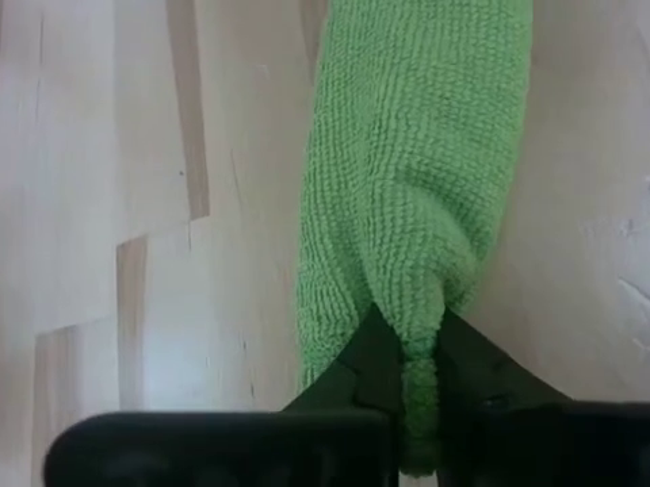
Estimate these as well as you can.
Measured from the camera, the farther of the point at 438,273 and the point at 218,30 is the point at 218,30.
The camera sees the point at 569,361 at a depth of 8.5 cm.
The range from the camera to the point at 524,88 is 9.8 cm.
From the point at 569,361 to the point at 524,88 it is 6.1 cm.
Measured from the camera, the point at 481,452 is 5.5 cm away.
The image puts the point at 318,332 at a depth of 10.2 cm.
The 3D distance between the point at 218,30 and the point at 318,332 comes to 9.9 cm.
